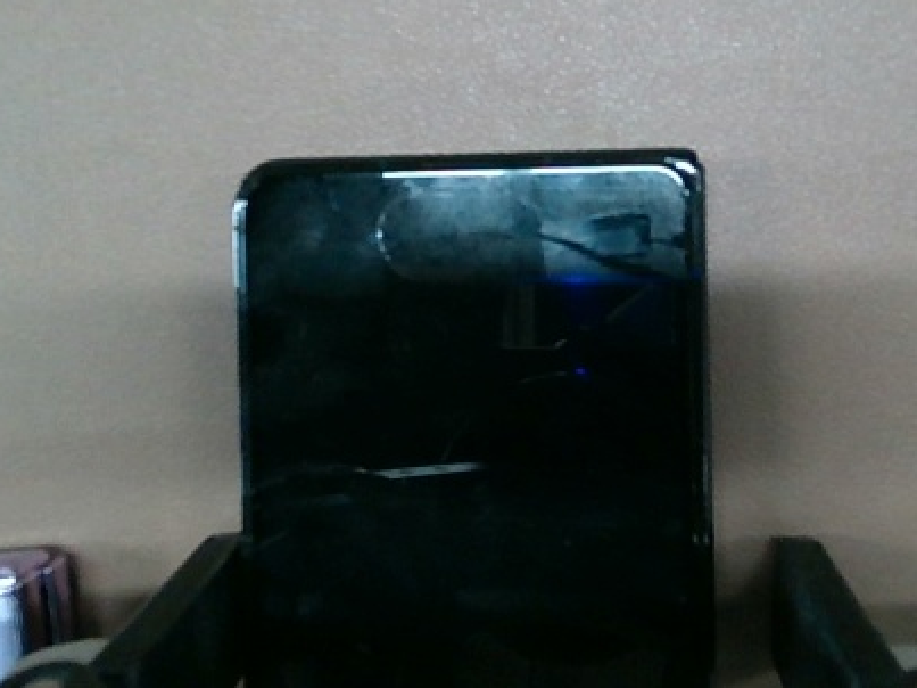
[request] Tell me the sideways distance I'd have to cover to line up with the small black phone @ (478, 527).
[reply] 0.2 centimetres left
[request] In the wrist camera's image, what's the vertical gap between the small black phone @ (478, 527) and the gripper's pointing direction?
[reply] 2.3 centimetres up
